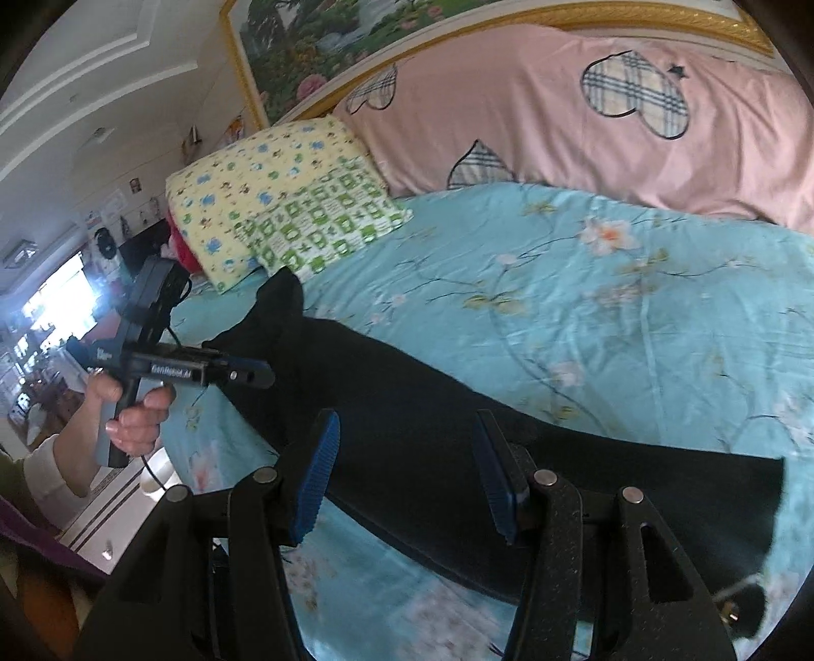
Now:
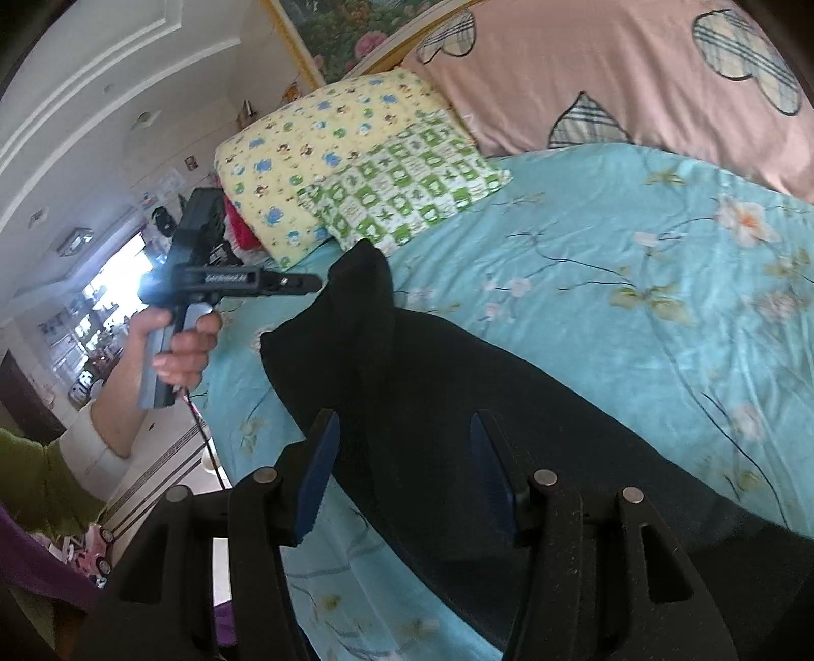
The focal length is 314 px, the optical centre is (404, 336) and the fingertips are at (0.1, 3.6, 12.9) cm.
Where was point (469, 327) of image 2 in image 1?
[358, 329]
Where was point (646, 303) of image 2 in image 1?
[492, 304]
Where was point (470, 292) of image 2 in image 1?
[362, 306]
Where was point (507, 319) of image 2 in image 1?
[386, 322]
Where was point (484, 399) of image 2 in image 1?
[372, 379]
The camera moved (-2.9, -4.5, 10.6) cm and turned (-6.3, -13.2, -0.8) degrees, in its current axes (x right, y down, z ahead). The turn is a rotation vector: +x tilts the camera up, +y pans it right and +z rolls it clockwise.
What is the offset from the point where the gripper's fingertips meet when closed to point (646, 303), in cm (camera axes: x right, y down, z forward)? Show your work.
Match in image 1: (492, 304)
Lens distortion: too large to triangulate
Depth ≈ 21.2 cm
Right of the camera ≈ 21.1 cm
Down from the camera ≈ -2.8 cm
From the fingertips = (right, down, depth) - fingertips = (21.1, -2.8, 21.2) - (0.1, 3.6, 12.9) = (21.0, -6.4, 8.3) cm
Between the fingers? no
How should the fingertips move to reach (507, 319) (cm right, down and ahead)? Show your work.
Match in image 1: (386, 322)
Lens distortion: too large to triangulate
Depth ≈ 28.4 cm
Right of the camera ≈ 9.8 cm
Down from the camera ≈ -1.6 cm
From the fingertips = (right, down, depth) - fingertips = (9.8, -1.6, 28.4) - (0.1, 3.6, 12.9) = (9.7, -5.2, 15.5) cm
Between the fingers? no
